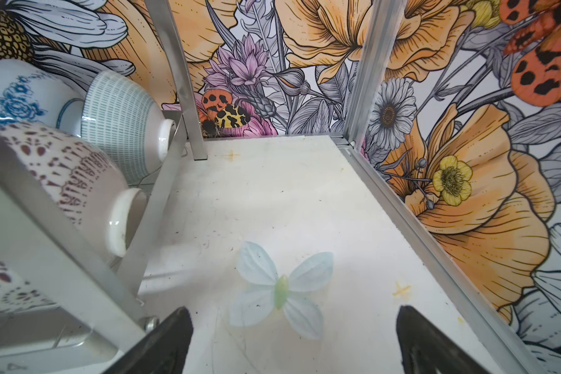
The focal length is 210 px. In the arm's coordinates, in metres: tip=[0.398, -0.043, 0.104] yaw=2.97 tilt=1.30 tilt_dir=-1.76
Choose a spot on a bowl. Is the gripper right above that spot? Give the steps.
Bowl: pixel (126, 125)
Spot straight below the gripper: (282, 371)
Gap right in the image ~ -0.154 m
Gap up in the image ~ 0.153 m
Image right, in the arm's axes = (cos(yaw), sin(yaw)) = (cos(2.97), sin(2.97)) = (-0.985, 0.171)
Image up, in the arm's axes = (-sin(yaw), cos(yaw)) = (-0.171, -0.985)
Move = gap right * image right + gap up * image up = -0.154 * (-0.985, 0.171) + 0.153 * (-0.171, -0.985) = (0.126, -0.177) m
Target = tip + move = (0.398, -0.043) + (0.126, -0.177) = (0.524, -0.220) m
Distance to move = sqrt(0.126**2 + (-0.177)**2) = 0.217 m
Lined up (within 0.02 m)? 0.217 >= 0.02, so no
